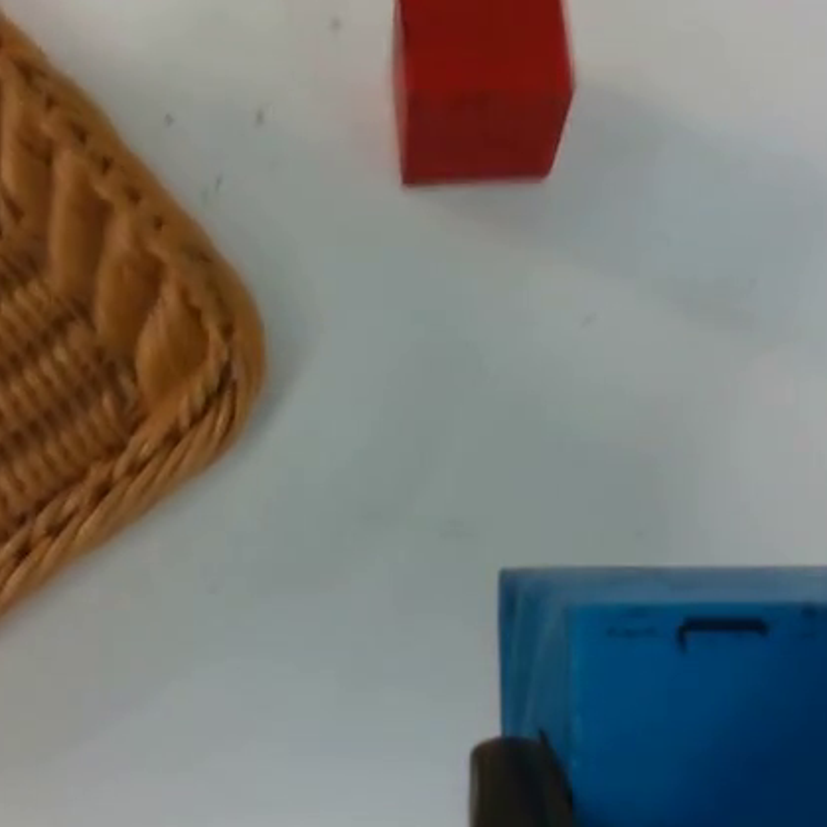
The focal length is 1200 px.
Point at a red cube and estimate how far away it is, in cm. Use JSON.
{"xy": [482, 83], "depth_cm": 34.9}
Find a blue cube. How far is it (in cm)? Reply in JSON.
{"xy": [749, 745], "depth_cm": 10.3}
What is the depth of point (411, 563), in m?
0.353
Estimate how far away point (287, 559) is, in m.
0.353
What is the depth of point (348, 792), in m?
0.332
